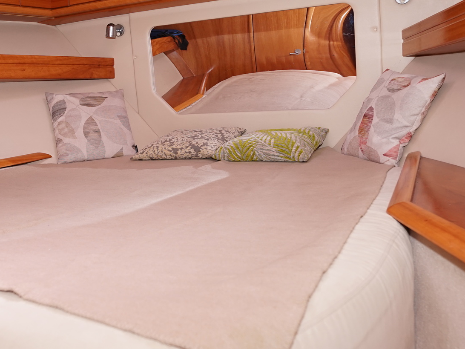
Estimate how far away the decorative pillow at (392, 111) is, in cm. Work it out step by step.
Opposite edges: (341, 151), (444, 74)
Actual size: about 47.5 cm
Apparent size = sqrt((444 - 341)^2 + (151 - 74)^2) = 129 px
Focal length: about 500 px
Distance = focal length * actual size / apparent size = 500 * 47.5 / 129 = 184.1 cm
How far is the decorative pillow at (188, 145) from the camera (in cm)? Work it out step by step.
Opposite edges: (131, 158), (245, 130)
Actual size: about 54.5 cm
Apparent size = sqrt((245 - 131)^2 + (158 - 130)^2) = 117 px
Distance = focal length * actual size / apparent size = 500 * 54.5 / 117 = 232.9 cm
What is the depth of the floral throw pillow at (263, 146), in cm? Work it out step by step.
Opposite edges: (222, 144), (322, 144)
Actual size: about 42.5 cm
Apparent size = 322 - 222 = 100 px
Distance = focal length * actual size / apparent size = 500 * 42.5 / 100 = 212.5 cm
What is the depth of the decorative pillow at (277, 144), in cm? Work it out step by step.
Opposite edges: (221, 144), (321, 144)
Actual size: about 42.7 cm
Apparent size = 321 - 221 = 100 px
Distance = focal length * actual size / apparent size = 500 * 42.7 / 100 = 213.5 cm
